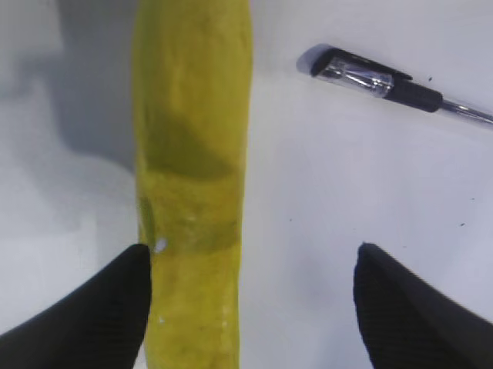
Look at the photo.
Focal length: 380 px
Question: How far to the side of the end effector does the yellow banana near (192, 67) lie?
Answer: 1.6 centimeters to the left

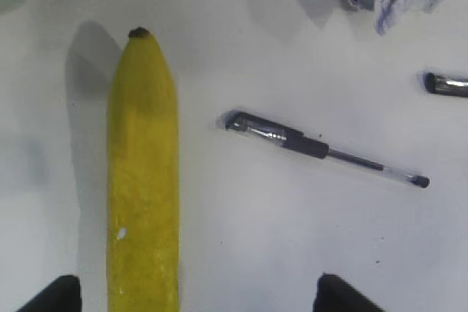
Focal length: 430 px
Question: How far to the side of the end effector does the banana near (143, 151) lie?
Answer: 2.6 centimeters to the left

